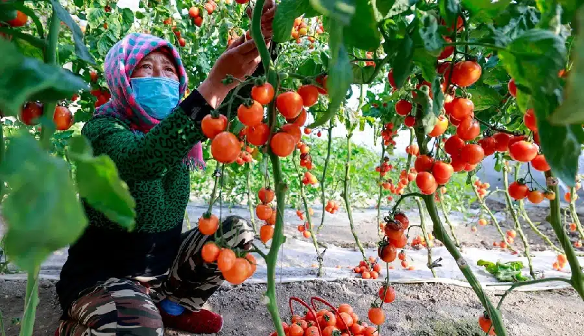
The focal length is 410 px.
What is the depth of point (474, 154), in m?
0.749
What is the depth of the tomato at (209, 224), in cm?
80.8
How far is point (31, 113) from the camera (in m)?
0.532
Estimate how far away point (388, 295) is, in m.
1.198
